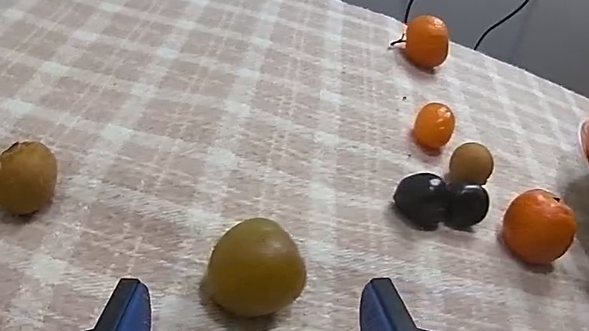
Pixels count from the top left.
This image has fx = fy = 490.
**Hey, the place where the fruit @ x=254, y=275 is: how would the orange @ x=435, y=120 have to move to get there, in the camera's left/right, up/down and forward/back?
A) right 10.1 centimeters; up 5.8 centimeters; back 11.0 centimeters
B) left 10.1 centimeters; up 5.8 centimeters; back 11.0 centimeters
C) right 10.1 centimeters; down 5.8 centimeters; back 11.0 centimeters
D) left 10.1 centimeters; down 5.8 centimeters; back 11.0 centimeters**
D)

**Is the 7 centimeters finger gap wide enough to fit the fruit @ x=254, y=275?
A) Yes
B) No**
A)

